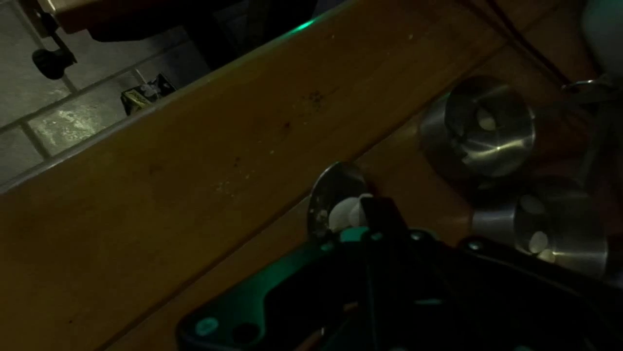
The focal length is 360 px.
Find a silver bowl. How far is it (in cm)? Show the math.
Location: (477, 127)
Endpoints: (433, 167), (522, 99)
Span in the image = √((522 − 433)² + (167 − 99)²) = 112 px
Actual span ≈ 6.8 cm
Distance from the camera = focal length × actual span ÷ span in the image = 360 × 6.8 ÷ 112 = 21.9 cm
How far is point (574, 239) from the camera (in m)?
0.231
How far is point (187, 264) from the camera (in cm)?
17.2
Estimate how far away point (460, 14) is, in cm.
25.3
